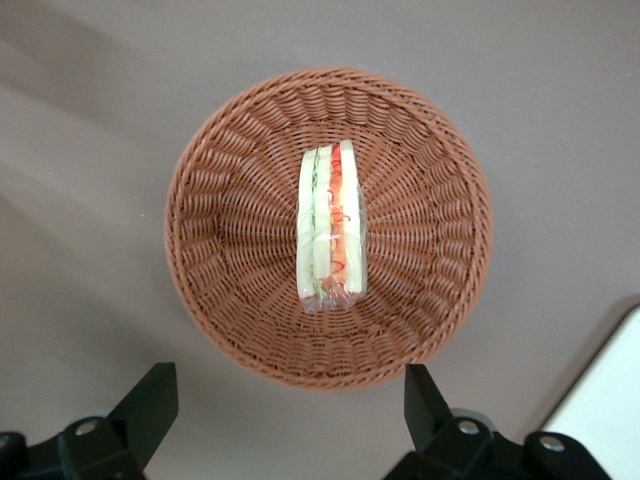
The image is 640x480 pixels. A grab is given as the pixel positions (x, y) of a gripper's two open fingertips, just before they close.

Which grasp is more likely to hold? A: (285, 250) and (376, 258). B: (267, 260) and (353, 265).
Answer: A

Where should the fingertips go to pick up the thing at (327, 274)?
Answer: [[288, 258], [370, 239]]

